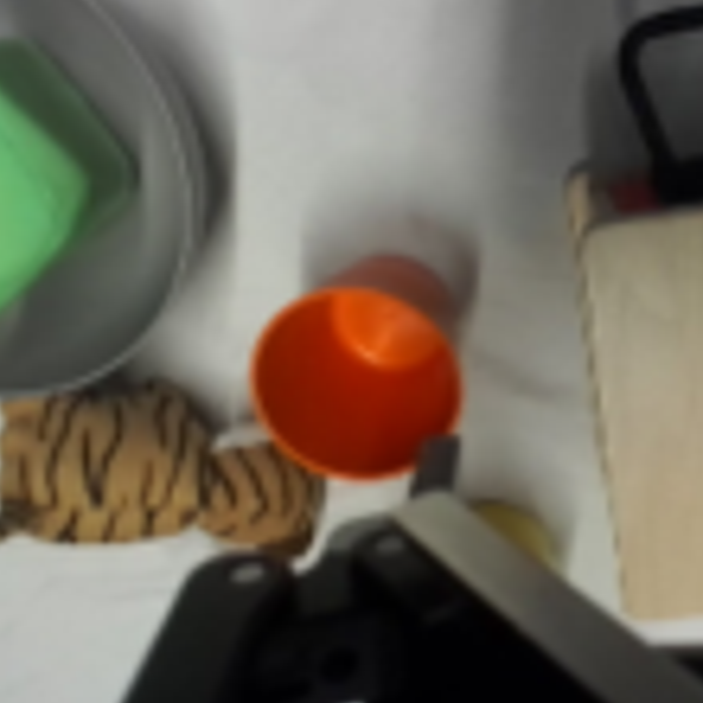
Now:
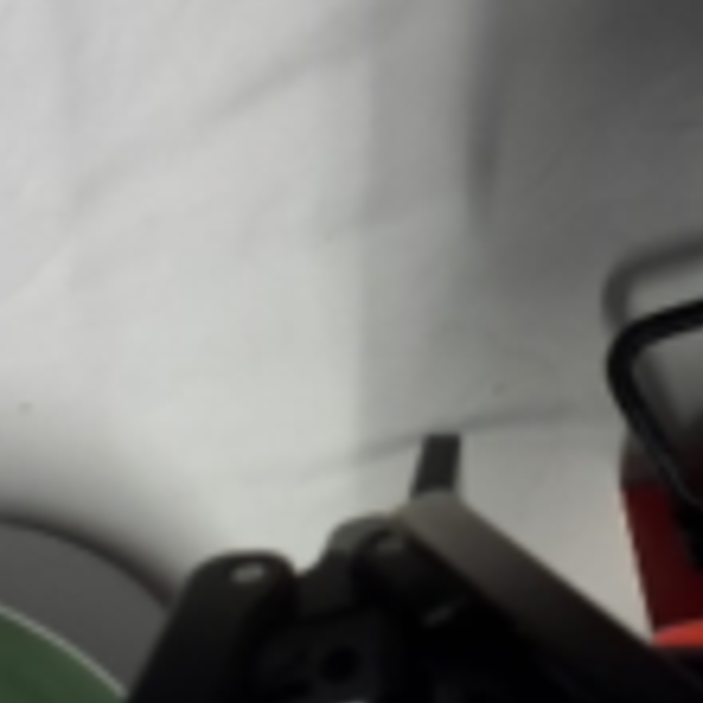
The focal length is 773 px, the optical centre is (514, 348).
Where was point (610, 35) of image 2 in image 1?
out of view
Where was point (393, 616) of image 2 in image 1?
on the gripper
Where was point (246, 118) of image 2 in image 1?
out of view
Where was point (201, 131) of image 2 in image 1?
out of view
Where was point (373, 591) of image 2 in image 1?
on the gripper
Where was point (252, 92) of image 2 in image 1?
out of view
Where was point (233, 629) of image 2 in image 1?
on the gripper
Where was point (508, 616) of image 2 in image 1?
on the gripper
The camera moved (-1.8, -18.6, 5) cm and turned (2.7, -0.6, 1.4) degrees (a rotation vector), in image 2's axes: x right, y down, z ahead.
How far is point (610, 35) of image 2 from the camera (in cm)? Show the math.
In image 1: out of view, so can't triangulate
Estimated depth ≈ 22.4 cm
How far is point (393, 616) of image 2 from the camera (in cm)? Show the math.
In image 1: it moves with the camera, so can't triangulate
Estimated depth ≈ 10.3 cm
